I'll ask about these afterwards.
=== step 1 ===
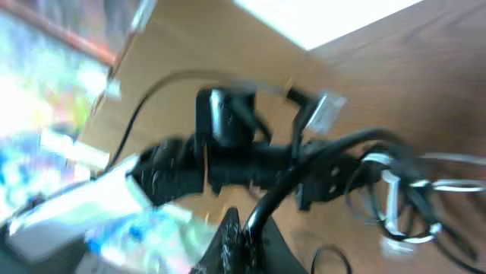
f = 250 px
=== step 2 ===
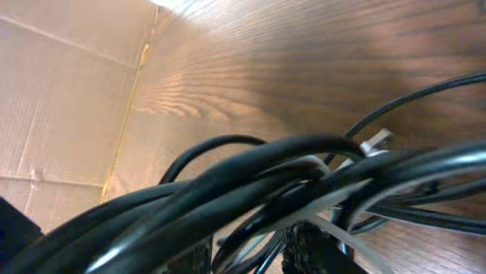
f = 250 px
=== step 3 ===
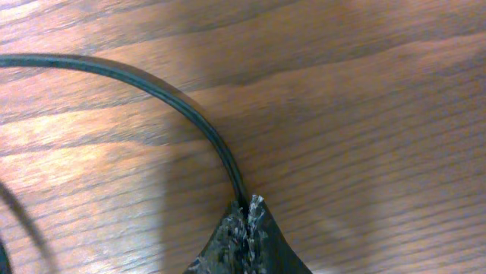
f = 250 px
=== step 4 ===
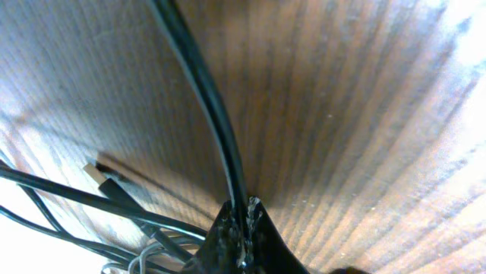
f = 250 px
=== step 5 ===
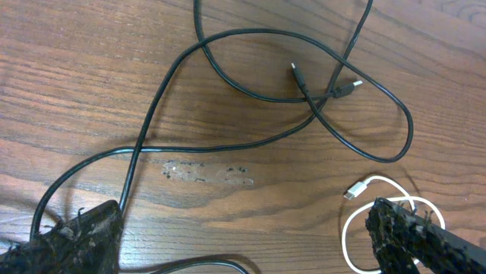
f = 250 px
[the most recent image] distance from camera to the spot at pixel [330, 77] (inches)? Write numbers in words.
Ten inches.
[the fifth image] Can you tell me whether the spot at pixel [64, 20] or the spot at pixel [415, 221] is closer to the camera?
The spot at pixel [415, 221].
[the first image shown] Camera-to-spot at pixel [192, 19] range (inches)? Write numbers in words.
Thirty-four inches.
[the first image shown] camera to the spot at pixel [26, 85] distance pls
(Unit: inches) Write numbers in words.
Thirty-one inches.
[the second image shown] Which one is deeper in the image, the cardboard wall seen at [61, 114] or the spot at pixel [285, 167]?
The cardboard wall seen at [61, 114].
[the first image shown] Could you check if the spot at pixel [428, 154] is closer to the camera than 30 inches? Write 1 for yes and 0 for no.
1
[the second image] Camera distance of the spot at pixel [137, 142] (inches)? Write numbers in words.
Twenty-three inches.
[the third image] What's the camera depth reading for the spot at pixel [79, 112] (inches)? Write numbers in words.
Four inches.
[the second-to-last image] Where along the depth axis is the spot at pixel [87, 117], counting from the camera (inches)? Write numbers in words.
Four inches.
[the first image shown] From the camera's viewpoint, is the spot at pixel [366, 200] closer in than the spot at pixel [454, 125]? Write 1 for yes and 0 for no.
0
